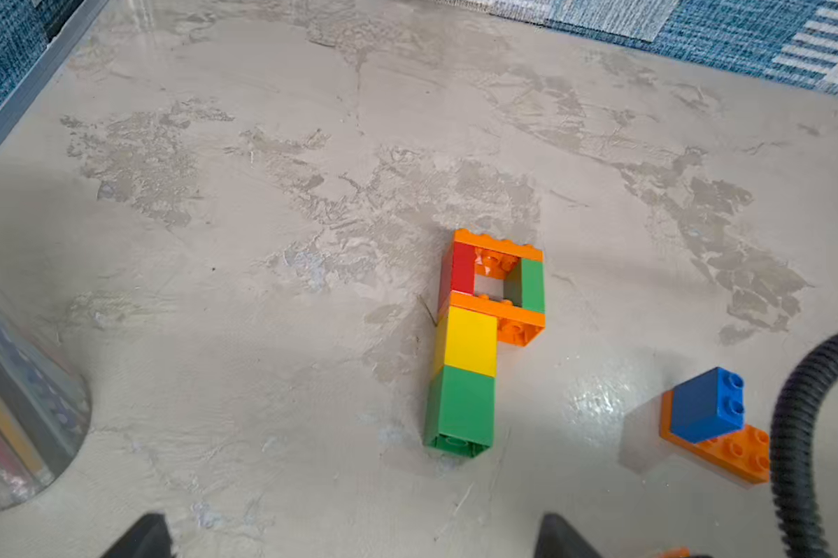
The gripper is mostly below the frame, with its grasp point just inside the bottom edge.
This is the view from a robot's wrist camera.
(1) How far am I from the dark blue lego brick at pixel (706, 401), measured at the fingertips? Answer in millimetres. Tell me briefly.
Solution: Approximately 282 mm.
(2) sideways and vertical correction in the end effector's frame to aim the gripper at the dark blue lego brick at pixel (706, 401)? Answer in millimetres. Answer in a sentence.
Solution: Go 211 mm to the right and 103 mm down.
